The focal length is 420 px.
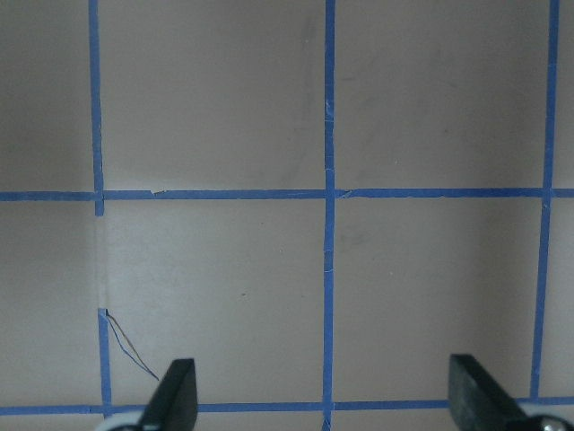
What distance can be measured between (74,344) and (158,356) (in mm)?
92

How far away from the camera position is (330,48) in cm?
43.7

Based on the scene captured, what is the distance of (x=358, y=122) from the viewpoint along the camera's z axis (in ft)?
1.460

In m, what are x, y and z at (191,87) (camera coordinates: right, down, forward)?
(-0.102, -0.134, 0.437)

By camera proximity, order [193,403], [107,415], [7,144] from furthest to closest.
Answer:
1. [107,415]
2. [7,144]
3. [193,403]

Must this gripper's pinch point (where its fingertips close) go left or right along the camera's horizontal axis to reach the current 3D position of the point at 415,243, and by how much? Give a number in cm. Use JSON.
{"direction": "right", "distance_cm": 12.8}

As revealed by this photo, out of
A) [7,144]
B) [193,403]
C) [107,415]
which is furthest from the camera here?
[107,415]

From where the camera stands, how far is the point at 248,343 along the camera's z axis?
464 mm

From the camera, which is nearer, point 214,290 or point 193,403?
point 193,403

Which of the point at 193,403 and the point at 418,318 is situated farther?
the point at 418,318

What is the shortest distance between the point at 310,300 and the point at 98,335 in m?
0.237

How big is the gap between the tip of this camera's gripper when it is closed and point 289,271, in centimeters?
29.8

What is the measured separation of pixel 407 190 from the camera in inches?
17.84

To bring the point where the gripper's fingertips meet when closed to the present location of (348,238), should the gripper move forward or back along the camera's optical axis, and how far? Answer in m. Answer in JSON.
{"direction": "forward", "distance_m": 0.296}

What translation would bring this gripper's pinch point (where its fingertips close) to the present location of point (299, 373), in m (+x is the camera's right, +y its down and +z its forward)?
(0.000, 0.119, 0.309)

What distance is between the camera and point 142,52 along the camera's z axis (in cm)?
43.2

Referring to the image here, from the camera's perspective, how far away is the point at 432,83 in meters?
0.443

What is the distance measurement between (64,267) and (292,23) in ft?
1.167

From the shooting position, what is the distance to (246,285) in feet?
1.503

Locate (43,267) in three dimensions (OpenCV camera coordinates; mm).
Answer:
(-266, 56, 451)

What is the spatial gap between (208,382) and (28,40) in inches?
16.16

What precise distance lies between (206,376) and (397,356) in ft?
0.708

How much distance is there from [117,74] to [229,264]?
23.1 cm

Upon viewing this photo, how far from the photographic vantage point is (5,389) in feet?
1.518

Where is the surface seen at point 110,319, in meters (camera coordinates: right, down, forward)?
(-0.196, 0.114, 0.458)

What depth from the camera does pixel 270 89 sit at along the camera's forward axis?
439 millimetres
